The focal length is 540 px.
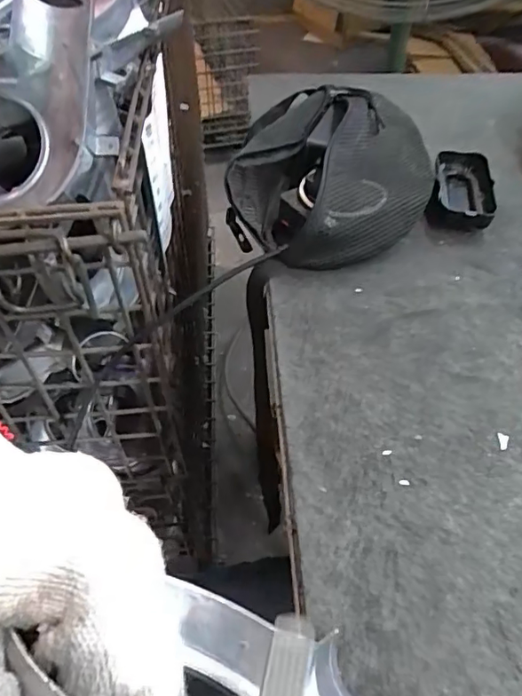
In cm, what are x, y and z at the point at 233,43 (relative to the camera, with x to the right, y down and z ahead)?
(-11.1, -124.6, 222.0)

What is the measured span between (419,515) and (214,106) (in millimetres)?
2620

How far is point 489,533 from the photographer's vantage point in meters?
0.333

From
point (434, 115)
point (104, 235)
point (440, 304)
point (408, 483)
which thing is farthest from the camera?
point (434, 115)

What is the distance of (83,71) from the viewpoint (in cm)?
41.6

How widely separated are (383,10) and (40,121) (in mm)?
974

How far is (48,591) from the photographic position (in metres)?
0.145

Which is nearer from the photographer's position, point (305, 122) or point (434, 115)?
point (305, 122)

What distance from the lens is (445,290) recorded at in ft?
1.529

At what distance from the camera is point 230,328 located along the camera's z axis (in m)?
1.431

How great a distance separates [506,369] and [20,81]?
0.448 meters

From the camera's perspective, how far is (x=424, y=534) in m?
0.331

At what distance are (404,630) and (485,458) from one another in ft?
0.417

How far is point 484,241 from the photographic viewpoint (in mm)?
507

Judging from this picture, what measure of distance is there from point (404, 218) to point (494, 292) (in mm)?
101

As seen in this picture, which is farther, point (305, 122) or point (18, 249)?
point (305, 122)

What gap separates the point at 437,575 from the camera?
31.7 cm

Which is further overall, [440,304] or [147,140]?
[147,140]

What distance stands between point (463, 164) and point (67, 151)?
0.381m

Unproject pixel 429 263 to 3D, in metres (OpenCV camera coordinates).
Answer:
(0.153, -0.077, 0.494)

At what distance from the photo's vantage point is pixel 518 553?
1.068 feet

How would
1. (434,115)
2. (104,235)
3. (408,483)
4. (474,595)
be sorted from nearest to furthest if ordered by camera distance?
(474,595) < (408,483) < (104,235) < (434,115)

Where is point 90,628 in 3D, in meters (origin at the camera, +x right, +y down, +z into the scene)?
(-0.043, 0.071, 0.137)
